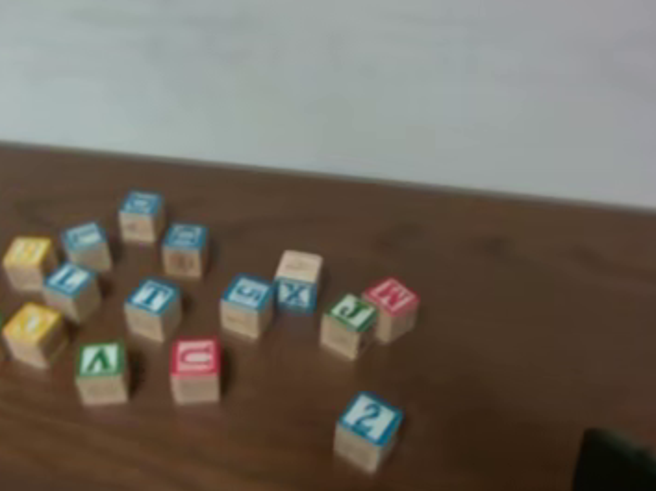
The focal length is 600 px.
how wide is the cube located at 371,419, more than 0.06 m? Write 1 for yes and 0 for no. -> 0
